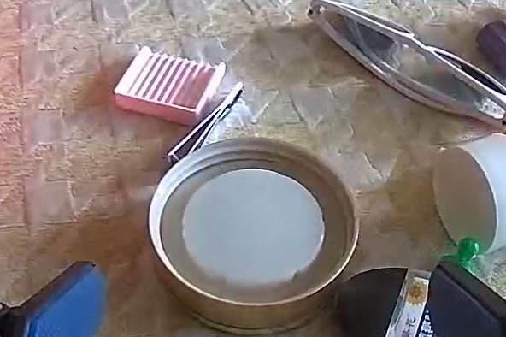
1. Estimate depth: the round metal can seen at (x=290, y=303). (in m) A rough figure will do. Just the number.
0.21
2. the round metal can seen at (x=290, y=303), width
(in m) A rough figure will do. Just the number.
0.07
